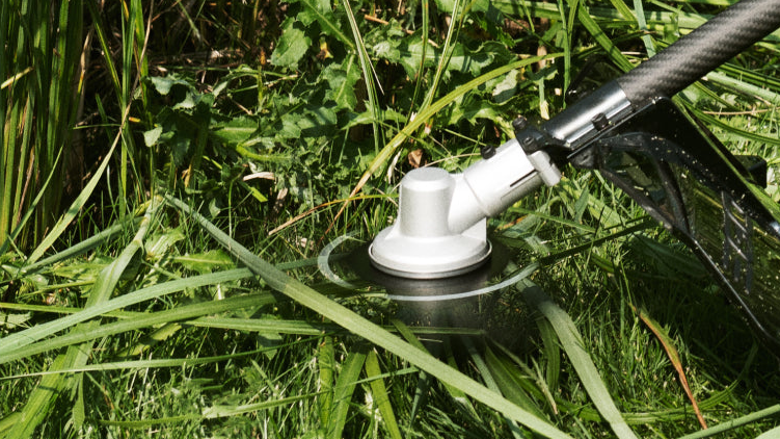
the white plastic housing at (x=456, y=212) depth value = 1.20 metres
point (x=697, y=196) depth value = 1.15 metres
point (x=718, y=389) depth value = 1.26 metres
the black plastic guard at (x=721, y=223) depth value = 1.16 metres
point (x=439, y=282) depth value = 1.21 metres
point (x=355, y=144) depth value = 1.51 metres
